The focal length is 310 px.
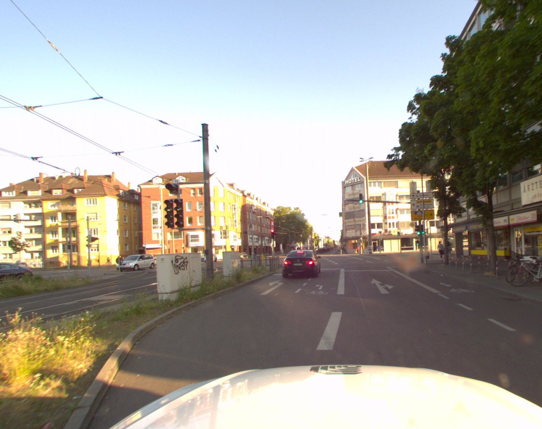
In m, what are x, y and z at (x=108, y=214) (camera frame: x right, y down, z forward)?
(-34.03, 0.54, 76.78)

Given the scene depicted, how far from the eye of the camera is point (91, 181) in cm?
8498

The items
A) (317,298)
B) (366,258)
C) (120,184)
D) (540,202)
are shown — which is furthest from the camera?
(120,184)

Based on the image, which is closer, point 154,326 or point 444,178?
point 154,326

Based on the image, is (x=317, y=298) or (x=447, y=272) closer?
(x=317, y=298)

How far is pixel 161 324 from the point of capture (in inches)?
283

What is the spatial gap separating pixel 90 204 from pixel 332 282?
7448 centimetres

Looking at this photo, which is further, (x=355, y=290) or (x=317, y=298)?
(x=355, y=290)

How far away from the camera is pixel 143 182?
77.1m

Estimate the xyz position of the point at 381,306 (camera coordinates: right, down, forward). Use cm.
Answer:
(295, 239, 777)

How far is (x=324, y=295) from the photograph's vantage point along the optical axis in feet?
32.8

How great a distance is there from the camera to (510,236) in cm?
1903

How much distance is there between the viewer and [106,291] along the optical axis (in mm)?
14313

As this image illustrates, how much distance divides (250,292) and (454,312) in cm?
713

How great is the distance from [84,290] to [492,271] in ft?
61.0

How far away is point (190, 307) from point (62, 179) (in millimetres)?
91858

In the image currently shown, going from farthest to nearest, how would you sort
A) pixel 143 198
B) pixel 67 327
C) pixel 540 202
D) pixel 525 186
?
pixel 143 198, pixel 525 186, pixel 540 202, pixel 67 327

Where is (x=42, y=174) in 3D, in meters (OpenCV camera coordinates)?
(-53.44, -8.77, 89.54)

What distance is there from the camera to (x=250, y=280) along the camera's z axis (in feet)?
48.0

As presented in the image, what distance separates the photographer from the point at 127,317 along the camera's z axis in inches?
305

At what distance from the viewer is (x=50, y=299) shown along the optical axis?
1269 centimetres

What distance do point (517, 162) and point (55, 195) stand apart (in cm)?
8987

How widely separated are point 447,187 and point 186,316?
732 inches
